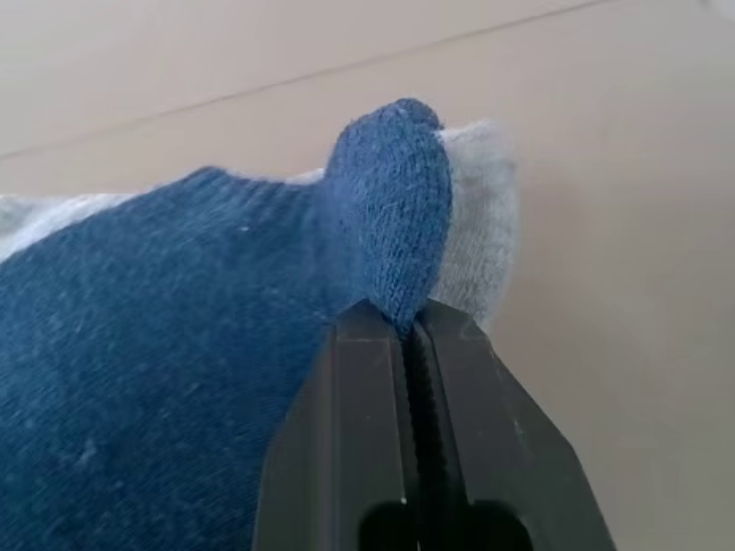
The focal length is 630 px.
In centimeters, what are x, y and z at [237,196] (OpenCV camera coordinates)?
(-2.9, -1.7, 13.7)

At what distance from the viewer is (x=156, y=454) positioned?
94 mm

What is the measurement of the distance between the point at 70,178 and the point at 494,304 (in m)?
0.173

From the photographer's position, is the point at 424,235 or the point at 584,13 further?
the point at 584,13

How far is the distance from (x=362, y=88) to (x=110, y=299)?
14.6cm

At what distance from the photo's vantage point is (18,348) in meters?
0.104

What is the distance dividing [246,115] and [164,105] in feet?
0.133

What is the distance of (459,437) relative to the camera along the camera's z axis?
0.064 m

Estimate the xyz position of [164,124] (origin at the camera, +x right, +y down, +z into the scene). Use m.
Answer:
(-0.078, -0.058, 0.238)

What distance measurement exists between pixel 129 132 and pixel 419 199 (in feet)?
0.594

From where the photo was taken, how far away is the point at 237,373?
0.345 ft

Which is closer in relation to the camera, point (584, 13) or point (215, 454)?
point (215, 454)

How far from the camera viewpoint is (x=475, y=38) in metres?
0.240

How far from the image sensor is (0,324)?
0.360ft

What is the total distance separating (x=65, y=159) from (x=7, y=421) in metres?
0.167

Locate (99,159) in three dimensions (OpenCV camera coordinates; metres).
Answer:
(-0.100, -0.044, 0.230)

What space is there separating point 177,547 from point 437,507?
0.046 metres

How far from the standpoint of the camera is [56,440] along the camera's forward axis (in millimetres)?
92

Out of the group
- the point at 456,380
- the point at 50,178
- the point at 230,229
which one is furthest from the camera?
the point at 50,178

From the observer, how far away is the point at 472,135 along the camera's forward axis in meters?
0.127

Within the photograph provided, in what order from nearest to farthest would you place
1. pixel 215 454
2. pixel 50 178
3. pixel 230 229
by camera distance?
pixel 215 454, pixel 230 229, pixel 50 178

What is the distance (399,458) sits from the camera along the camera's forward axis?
6.2 centimetres

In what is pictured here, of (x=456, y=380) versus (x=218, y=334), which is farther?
(x=218, y=334)
